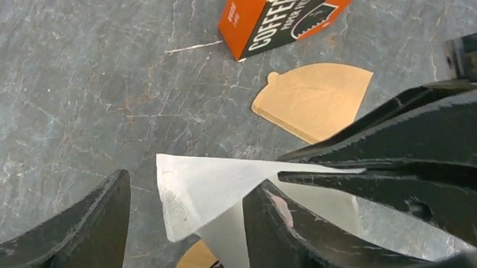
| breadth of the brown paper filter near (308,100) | 11 centimetres |
